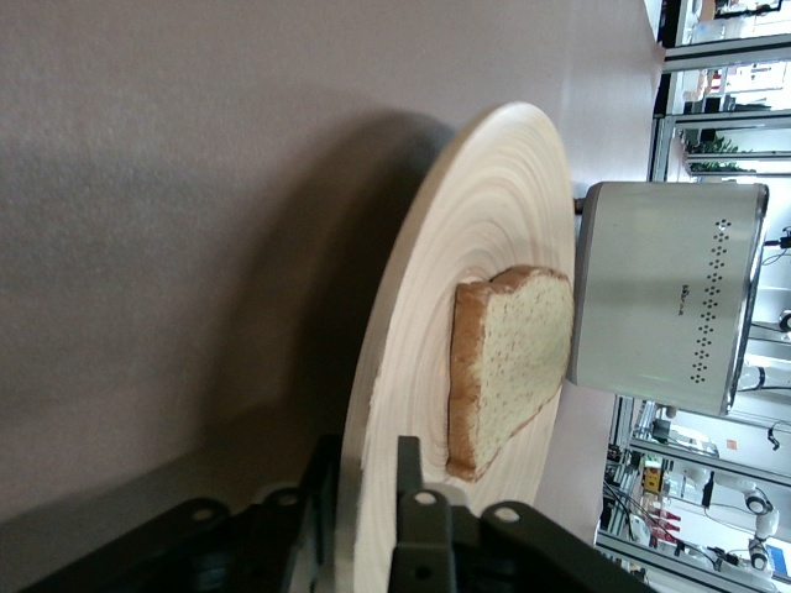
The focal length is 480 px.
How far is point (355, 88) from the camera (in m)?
0.188
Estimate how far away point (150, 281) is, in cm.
12.6
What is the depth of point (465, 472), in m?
0.260
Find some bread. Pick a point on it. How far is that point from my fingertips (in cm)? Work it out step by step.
Where the fingertips would meet: at (369, 482), depth ≈ 16.4 cm
Bread: at (513, 363), depth ≈ 28.0 cm
Ahead = object depth − fingertip depth = 28.0 − 16.4 = 11.6 cm
Right of the fingertips ≈ 7.7 cm
Down from the fingertips ≈ -2.6 cm
Total distance = √(ahead² + right² + down²) = √(11.6² + 7.7² + (-2.6)²) = 14.2 cm
